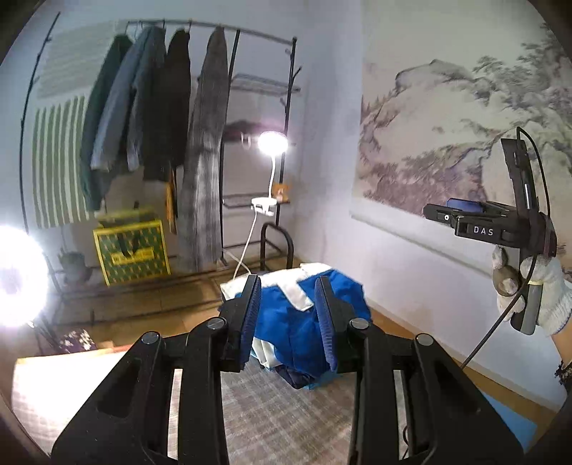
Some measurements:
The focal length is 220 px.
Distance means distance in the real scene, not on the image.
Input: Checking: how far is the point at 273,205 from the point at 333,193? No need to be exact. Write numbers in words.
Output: twenty inches
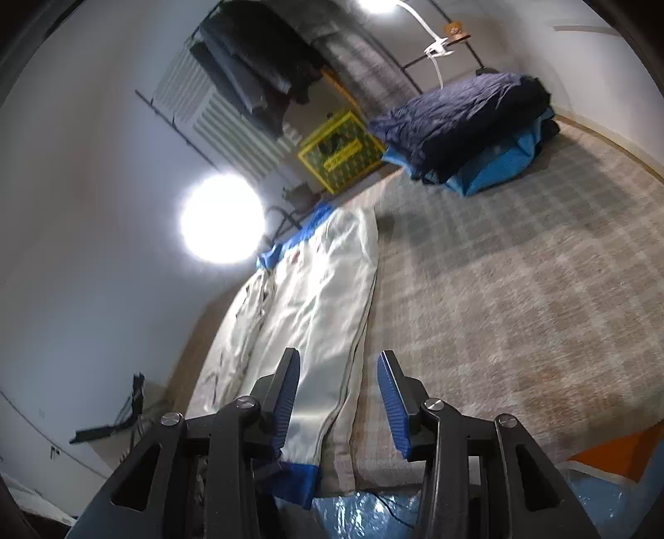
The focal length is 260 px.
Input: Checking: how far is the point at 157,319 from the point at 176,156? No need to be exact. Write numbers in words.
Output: seventy-three inches
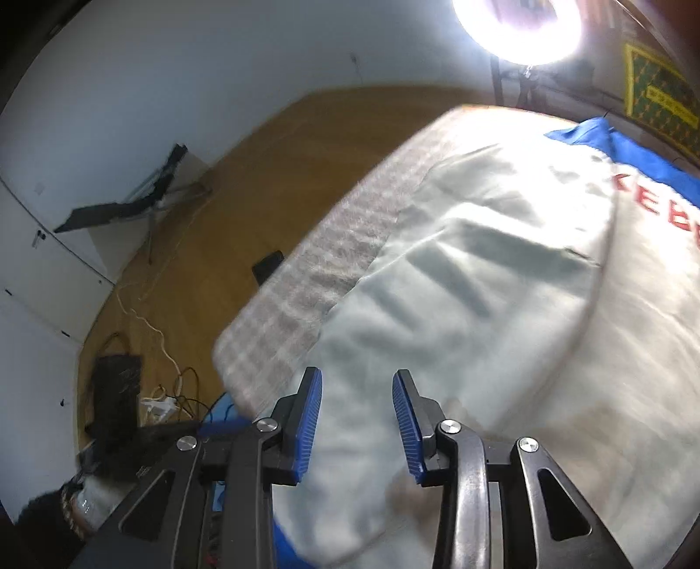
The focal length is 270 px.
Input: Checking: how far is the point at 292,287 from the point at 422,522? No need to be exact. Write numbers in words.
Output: ten inches
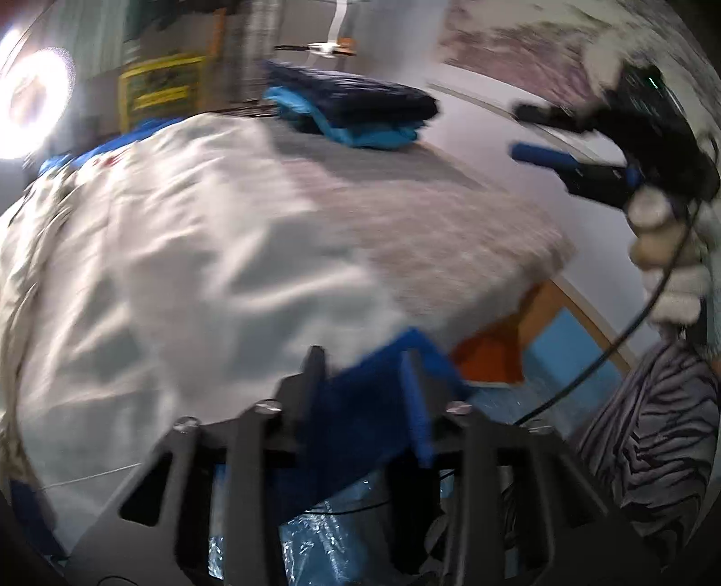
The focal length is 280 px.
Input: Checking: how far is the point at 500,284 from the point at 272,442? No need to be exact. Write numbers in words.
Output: ten inches
